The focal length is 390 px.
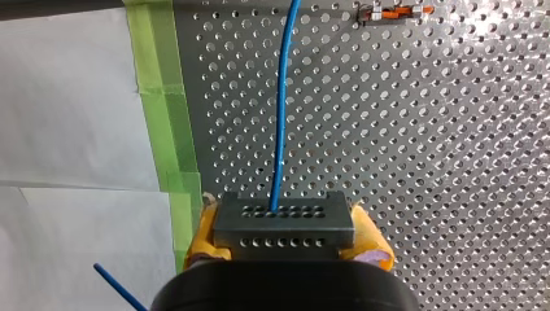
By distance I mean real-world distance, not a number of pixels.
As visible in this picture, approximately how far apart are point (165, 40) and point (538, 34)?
37.3 centimetres

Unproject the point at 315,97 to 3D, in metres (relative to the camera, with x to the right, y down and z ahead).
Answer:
(0.042, -0.074, 0.418)

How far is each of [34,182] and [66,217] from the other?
0.059 metres

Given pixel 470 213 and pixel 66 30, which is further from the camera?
pixel 470 213

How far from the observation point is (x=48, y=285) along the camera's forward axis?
560 mm

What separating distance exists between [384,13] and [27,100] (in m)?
0.404

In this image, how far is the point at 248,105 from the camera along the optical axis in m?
0.428

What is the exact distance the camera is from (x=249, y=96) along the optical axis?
0.424 meters

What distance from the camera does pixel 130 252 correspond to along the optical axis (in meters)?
0.514

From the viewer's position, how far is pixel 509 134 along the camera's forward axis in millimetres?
415

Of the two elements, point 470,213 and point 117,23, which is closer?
point 117,23

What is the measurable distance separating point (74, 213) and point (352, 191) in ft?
1.148

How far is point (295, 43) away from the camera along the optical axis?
1.311 feet

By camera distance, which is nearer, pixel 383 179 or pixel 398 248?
pixel 383 179

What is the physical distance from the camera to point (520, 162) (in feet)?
1.393

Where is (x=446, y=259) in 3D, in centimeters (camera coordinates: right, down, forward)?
(20.5, 11.3, 47.4)

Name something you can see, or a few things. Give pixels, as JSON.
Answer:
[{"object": "blue cable", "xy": [279, 117]}, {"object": "grey connector block", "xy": [283, 224]}, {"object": "small orange-and-white fixture", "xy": [389, 12]}]

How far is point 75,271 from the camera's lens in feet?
1.781
